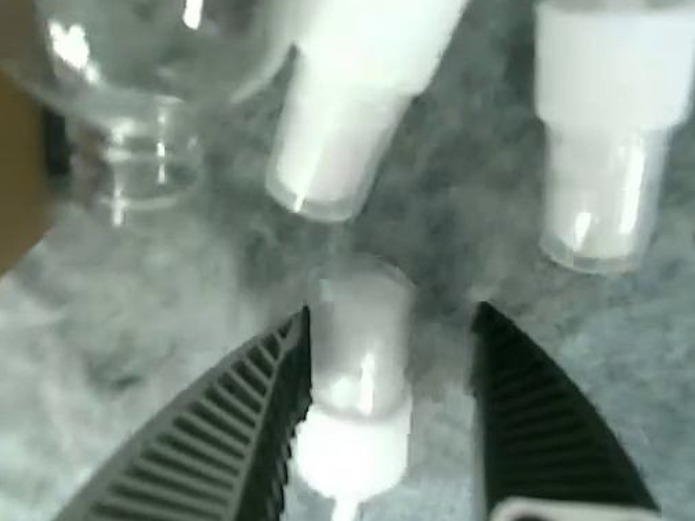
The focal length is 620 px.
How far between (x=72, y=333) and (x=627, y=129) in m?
0.111

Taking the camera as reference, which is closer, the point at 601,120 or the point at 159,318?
the point at 601,120

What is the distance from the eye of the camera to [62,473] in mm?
147

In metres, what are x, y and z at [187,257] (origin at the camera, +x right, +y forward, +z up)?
(-0.031, 0.123, 0.001)

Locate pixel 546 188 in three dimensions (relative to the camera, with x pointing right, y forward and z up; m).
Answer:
(0.036, 0.111, 0.013)

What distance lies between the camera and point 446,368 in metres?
0.133

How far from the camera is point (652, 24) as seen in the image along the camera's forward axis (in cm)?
8.4

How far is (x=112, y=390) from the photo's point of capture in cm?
13.7

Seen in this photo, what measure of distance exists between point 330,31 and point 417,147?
0.096 ft

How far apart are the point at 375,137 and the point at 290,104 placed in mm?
15

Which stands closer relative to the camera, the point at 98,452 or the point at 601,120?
the point at 601,120

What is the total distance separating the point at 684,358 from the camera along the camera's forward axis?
13.1cm

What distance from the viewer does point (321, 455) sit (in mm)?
124

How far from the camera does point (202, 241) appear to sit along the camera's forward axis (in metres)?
0.122

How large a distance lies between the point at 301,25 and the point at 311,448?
0.079 meters

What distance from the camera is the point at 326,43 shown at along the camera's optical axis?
92mm

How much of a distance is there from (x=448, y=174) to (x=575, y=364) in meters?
0.052

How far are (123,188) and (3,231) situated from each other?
2.1 centimetres

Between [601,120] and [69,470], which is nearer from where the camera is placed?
[601,120]

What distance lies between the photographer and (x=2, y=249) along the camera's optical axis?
0.104 metres

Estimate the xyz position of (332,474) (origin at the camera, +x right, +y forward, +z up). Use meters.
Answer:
(-0.003, 0.124, -0.042)
